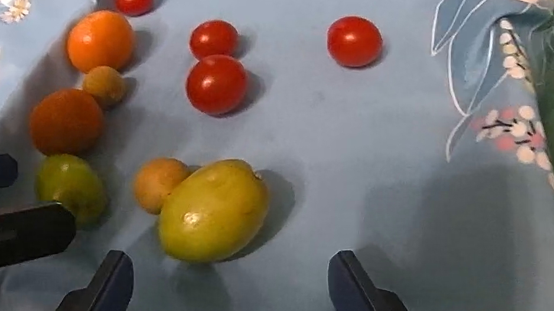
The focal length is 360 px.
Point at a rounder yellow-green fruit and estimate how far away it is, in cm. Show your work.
Pixel: (217, 210)
Edge pixels: (167, 254), (258, 175)
Size in the image = √((258 - 167)² + (254 - 175)²) = 121 px
Physical size ≈ 4.5 cm
Distance = focal length · physical size / size in the image = 360 · 4.5 / 121 = 13.4 cm
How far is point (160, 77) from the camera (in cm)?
21.9
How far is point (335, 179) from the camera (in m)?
0.15
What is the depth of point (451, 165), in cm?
13.3
